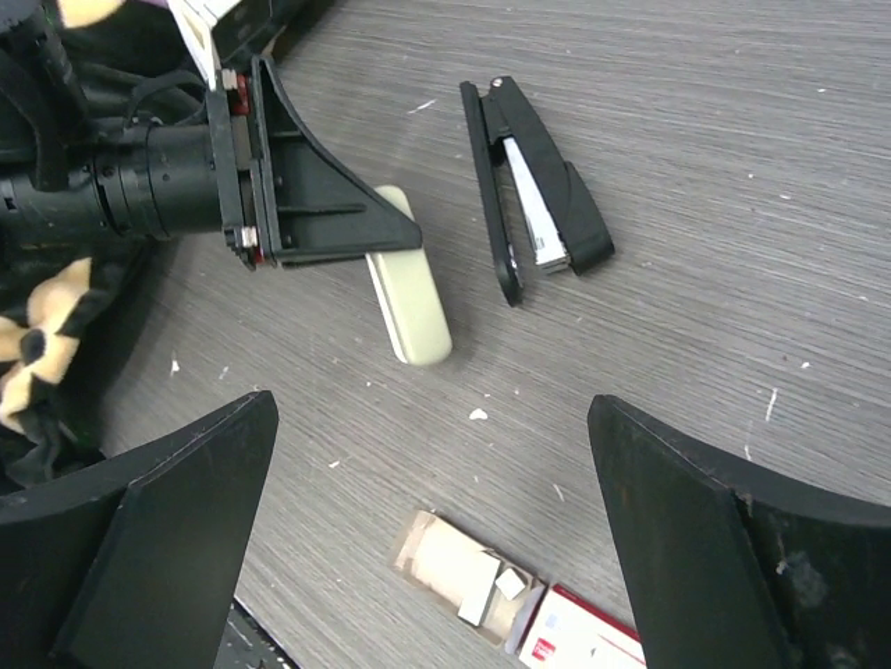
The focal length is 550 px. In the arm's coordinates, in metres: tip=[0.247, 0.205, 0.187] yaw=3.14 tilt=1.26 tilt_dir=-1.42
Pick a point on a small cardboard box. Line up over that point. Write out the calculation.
Small cardboard box: at (571, 634)
Spot straight below the gripper: (571, 474)
Error right in the image ≈ -0.005 m
Error up in the image ≈ -0.078 m
Image right, in the arm's axes = (cos(yaw), sin(yaw)) = (cos(3.14), sin(3.14)) = (-1.000, 0.002)
Image up, in the arm's axes = (-sin(yaw), cos(yaw)) = (-0.002, -1.000)
Move = error right × image right + error up × image up = -0.005 × (-1.000, 0.002) + (-0.078) × (-0.002, -1.000) = (0.005, 0.078) m
Goal = tip + move = (0.247, 0.205) + (0.005, 0.078) = (0.252, 0.283) m
Length of the move = √(0.005² + 0.078²) = 0.078 m
Lined up to begin with (within 0.02 m)? 0.078 ≥ 0.02, so no
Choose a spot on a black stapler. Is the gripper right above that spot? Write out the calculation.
Black stapler: at (564, 222)
Spot straight below the gripper: (571, 474)
Error right in the image ≈ 0.015 m
Error up in the image ≈ 0.135 m
Image right, in the arm's axes = (cos(yaw), sin(yaw)) = (cos(3.14), sin(3.14)) = (-1.000, 0.002)
Image up, in the arm's axes = (-sin(yaw), cos(yaw)) = (-0.002, -1.000)
Move = error right × image right + error up × image up = 0.015 × (-1.000, 0.002) + 0.135 × (-0.002, -1.000) = (-0.015, -0.135) m
Goal = tip + move = (0.247, 0.205) + (-0.015, -0.135) = (0.232, 0.070) m
Length of the move = √((-0.015)² + (-0.135)²) = 0.136 m
Lined up (within 0.02 m)? 0.136 ≥ 0.02, so no
